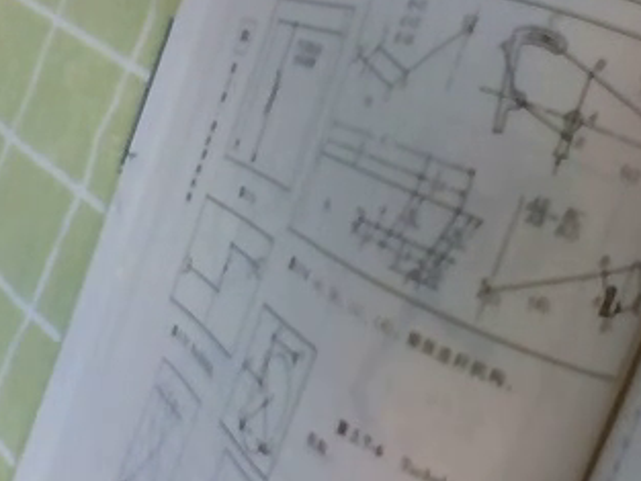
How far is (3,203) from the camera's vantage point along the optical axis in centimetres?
39.2

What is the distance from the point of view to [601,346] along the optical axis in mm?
194

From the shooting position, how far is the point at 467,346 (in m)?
0.20

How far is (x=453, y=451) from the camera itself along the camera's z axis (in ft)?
0.66

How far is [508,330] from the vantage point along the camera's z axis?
199 mm

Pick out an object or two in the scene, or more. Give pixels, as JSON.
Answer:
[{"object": "book", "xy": [467, 228]}]

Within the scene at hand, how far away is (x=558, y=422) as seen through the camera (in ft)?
0.64

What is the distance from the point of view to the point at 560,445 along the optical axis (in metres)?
0.19
